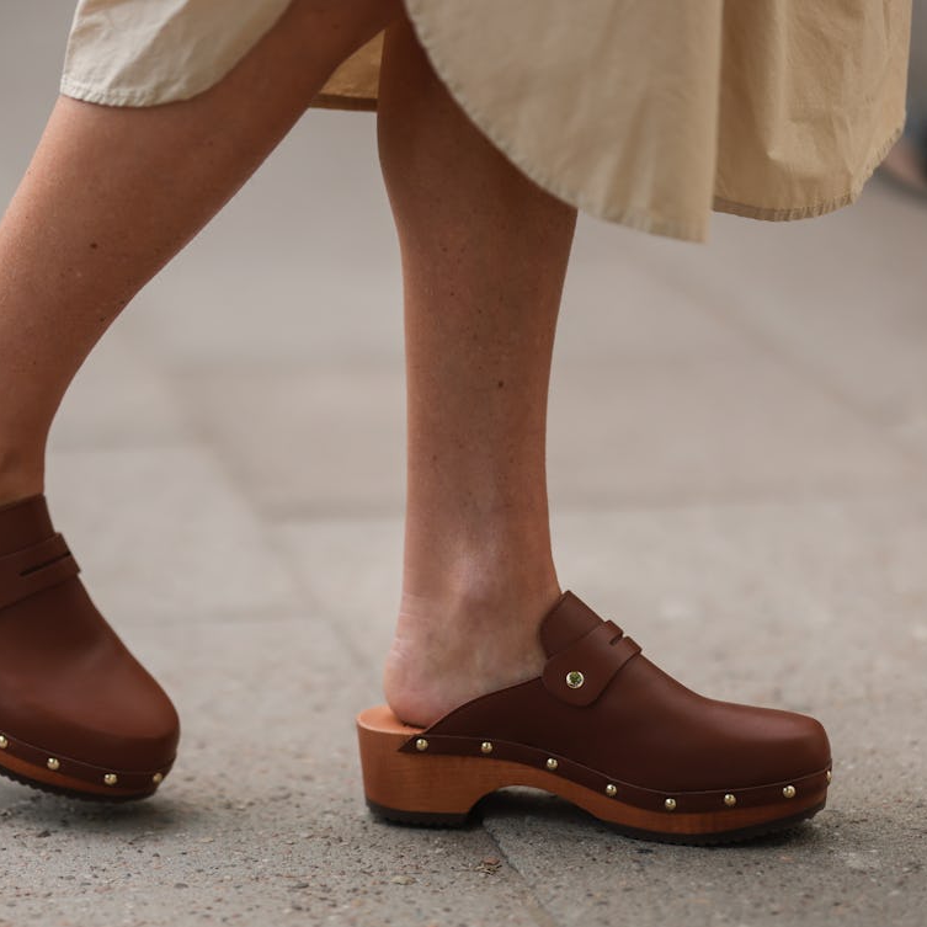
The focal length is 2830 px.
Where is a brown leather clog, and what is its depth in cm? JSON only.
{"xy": [603, 747], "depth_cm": 154.5}
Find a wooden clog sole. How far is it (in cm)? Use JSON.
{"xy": [484, 776], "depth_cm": 156.7}
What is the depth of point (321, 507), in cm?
224.4
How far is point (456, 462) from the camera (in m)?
1.54
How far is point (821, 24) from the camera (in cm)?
147.9
